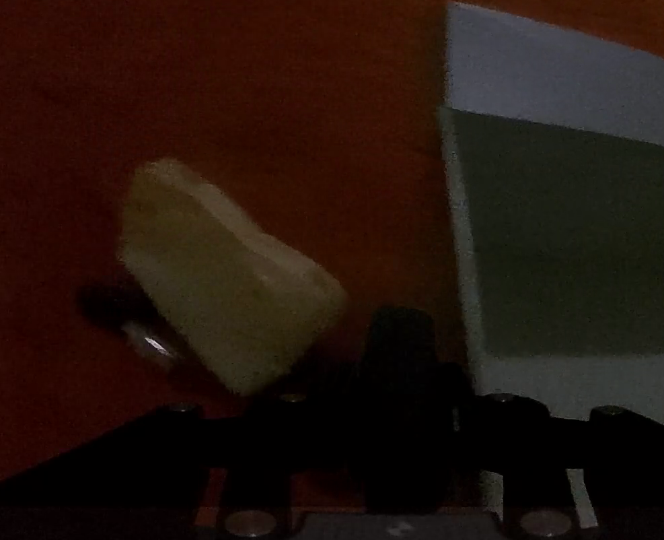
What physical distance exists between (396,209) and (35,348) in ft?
0.992

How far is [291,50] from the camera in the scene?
51.4cm

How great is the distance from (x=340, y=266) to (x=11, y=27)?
1.973 ft

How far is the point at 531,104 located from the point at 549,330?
0.227 m

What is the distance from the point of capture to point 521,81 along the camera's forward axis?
0.453 m

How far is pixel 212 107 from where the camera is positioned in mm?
459

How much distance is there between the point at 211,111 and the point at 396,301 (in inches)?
10.10

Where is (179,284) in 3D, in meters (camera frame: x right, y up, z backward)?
(-0.098, -0.010, -0.314)

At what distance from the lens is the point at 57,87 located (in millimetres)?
472

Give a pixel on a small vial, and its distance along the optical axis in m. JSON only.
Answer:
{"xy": [148, 342], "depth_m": 0.326}

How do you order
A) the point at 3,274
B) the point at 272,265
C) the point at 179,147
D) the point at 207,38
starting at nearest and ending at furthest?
the point at 272,265 < the point at 3,274 < the point at 179,147 < the point at 207,38

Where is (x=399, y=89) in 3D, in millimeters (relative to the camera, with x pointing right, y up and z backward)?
(65, 183, -486)

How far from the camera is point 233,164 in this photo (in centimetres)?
42.1

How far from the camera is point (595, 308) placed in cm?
34.9

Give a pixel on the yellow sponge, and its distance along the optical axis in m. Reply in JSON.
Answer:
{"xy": [229, 276], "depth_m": 0.285}

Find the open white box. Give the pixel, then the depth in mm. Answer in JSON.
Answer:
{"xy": [638, 276], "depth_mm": 364}

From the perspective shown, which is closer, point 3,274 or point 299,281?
point 299,281

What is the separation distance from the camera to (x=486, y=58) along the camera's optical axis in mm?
472

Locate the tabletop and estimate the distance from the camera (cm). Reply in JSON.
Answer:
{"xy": [168, 59], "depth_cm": 50.0}

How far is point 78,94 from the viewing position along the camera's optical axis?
0.466m

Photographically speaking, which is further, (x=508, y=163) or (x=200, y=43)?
(x=200, y=43)
